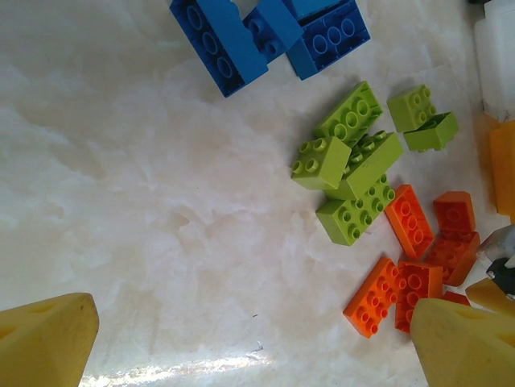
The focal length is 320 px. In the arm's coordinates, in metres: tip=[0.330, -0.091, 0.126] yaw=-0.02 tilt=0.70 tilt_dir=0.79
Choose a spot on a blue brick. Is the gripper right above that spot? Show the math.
Blue brick: pixel (276, 30)
Going straight down, the gripper lands at: (160, 256)
Gap right in the picture ≈ 0.058 m
Gap up in the picture ≈ 0.138 m
Picture right, in the arm's axes = (cos(yaw), sin(yaw)) = (cos(-0.02), sin(-0.02)) = (1.000, -0.020)
Picture up, in the arm's axes = (-sin(yaw), cos(yaw)) = (0.020, 1.000)
Move = gap right · picture right + gap up · picture up = 0.058 · (1.000, -0.020) + 0.138 · (0.020, 1.000) = (0.061, 0.137) m
New position = tip + move = (0.330, -0.091) + (0.061, 0.137) = (0.391, 0.046) m
Length of the move = √(0.061² + 0.137²) = 0.150 m
Lined up (within 0.02 m)? 0.150 ≥ 0.02, so no
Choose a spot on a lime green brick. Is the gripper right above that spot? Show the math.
Lime green brick: pixel (346, 219)
Going straight down, the gripper lands at: (160, 256)
Gap right in the picture ≈ 0.132 m
Gap up in the picture ≈ 0.022 m
Picture right, in the arm's axes = (cos(yaw), sin(yaw)) = (cos(-0.02), sin(-0.02)) = (1.000, -0.020)
Picture up, in the arm's axes = (-sin(yaw), cos(yaw)) = (0.020, 1.000)
Move = gap right · picture right + gap up · picture up = 0.132 · (1.000, -0.020) + 0.022 · (0.020, 1.000) = (0.132, 0.019) m
New position = tip + move = (0.330, -0.091) + (0.132, 0.019) = (0.462, -0.072) m
Length of the move = √(0.132² + 0.019²) = 0.133 m
Lined up (within 0.02 m)? 0.133 ≥ 0.02, so no
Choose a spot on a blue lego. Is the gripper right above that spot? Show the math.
Blue lego: pixel (212, 24)
Going straight down, the gripper lands at: (160, 256)
Gap right in the picture ≈ 0.016 m
Gap up in the picture ≈ 0.130 m
Picture right, in the arm's axes = (cos(yaw), sin(yaw)) = (cos(-0.02), sin(-0.02)) = (1.000, -0.020)
Picture up, in the arm's axes = (-sin(yaw), cos(yaw)) = (0.020, 1.000)
Move = gap right · picture right + gap up · picture up = 0.016 · (1.000, -0.020) + 0.130 · (0.020, 1.000) = (0.019, 0.130) m
New position = tip + move = (0.330, -0.091) + (0.019, 0.130) = (0.349, 0.039) m
Length of the move = √(0.019² + 0.130²) = 0.131 m
Lined up (within 0.02 m)? 0.131 ≥ 0.02, so no
